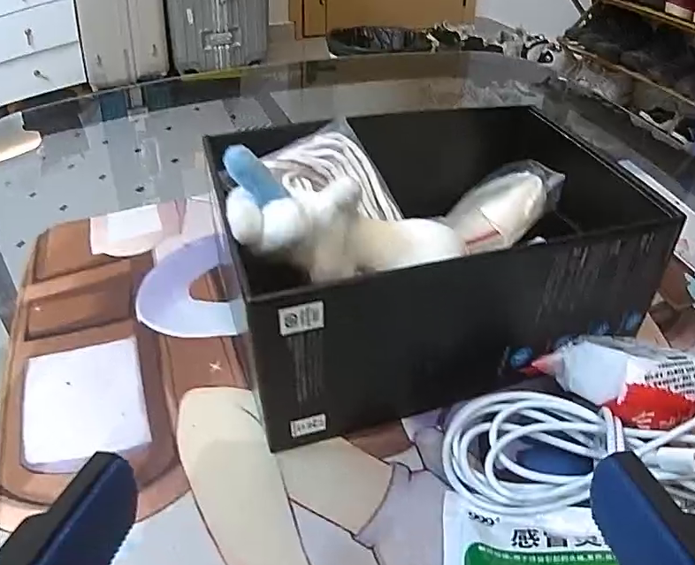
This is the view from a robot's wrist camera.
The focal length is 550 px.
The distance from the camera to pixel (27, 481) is 6.6 in.
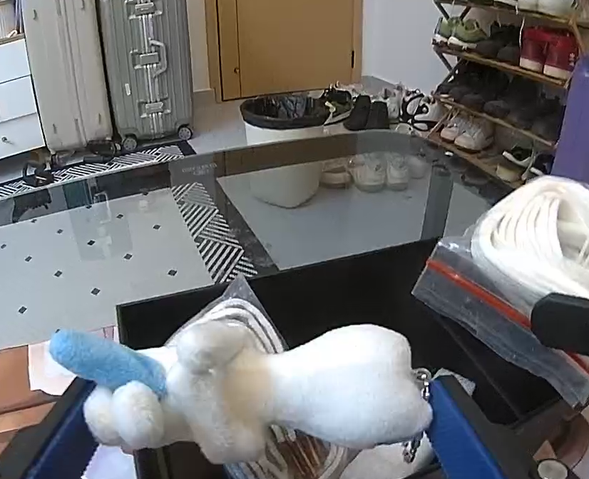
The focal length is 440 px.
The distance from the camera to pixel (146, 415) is 3.3 in.
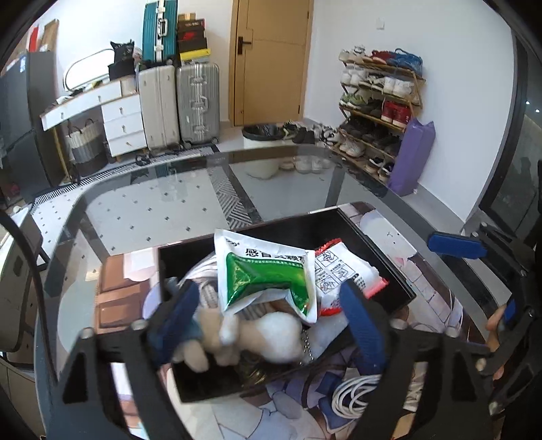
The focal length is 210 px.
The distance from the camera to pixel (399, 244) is 10.4 in.
